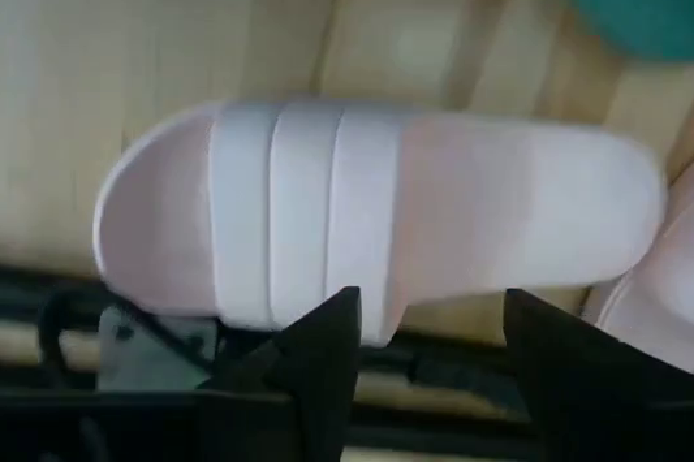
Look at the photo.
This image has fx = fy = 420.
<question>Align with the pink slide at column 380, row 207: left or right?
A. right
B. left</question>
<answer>B. left</answer>
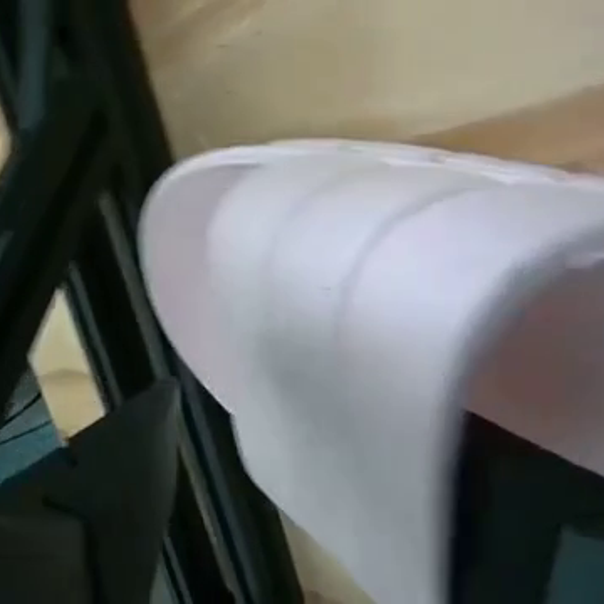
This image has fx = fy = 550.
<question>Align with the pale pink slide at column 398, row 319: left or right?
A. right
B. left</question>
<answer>A. right</answer>
